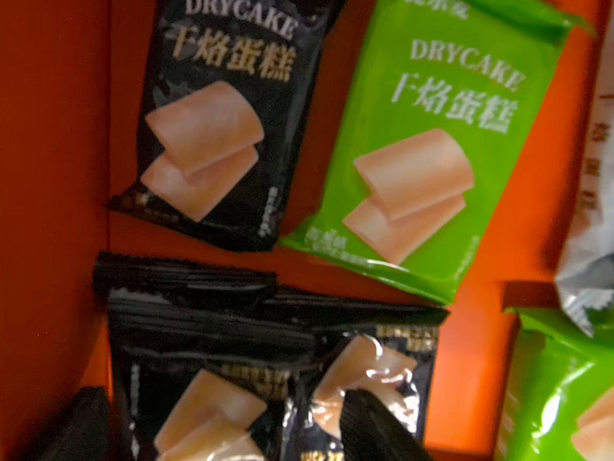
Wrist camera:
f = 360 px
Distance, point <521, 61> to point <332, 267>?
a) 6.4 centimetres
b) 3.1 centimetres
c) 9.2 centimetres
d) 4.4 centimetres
a
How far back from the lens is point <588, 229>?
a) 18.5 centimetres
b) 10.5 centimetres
b
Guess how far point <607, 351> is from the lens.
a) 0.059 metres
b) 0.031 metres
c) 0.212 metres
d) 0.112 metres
d
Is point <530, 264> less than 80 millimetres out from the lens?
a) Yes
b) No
b
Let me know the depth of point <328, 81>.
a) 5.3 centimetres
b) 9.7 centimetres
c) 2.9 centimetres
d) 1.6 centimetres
b
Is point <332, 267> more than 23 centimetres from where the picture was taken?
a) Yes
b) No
b
